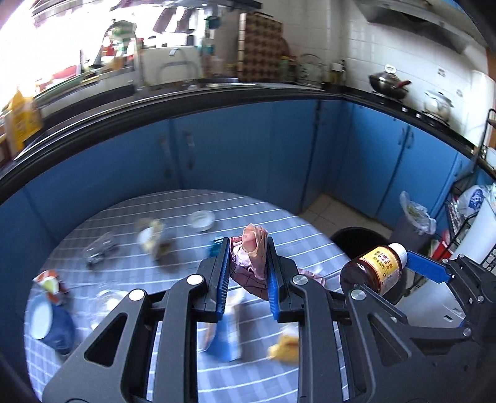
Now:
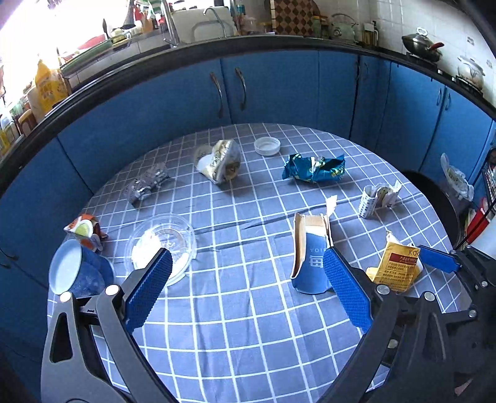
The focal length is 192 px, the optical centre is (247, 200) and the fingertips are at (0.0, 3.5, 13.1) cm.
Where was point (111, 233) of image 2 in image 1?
[71, 290]
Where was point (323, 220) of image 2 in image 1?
[232, 307]
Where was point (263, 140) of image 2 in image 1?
[198, 214]
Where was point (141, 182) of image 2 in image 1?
[92, 250]
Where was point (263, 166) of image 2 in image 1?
[195, 242]
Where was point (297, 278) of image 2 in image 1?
[209, 349]
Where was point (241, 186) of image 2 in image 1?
[172, 263]
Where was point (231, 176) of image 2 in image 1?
[164, 253]
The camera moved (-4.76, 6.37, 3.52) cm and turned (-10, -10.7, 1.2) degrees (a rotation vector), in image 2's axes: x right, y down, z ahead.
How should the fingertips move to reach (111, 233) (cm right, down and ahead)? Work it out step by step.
In image 1: (71, 290)
Lens distortion: too large to triangulate
Estimated depth ~ 21.3 cm
Right of the camera ~ -18.7 cm
Down from the camera ~ 4.6 cm
From the fingertips = (right, down, depth) - fingertips = (-18.7, 4.6, 21.3) - (0.0, 3.5, 13.1) = (-18.7, 1.1, 8.2) cm
Would closing now pinch that exact spot? no
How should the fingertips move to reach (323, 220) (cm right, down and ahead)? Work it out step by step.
In image 1: (232, 307)
Lens distortion: too large to triangulate
Estimated depth ~ 18.3 cm
Right of the camera ~ 7.7 cm
Down from the camera ~ 2.1 cm
From the fingertips = (right, down, depth) - fingertips = (7.7, 2.1, 18.3) - (0.0, 3.5, 13.1) = (7.7, -1.4, 5.2) cm
Would closing now pinch that exact spot? no
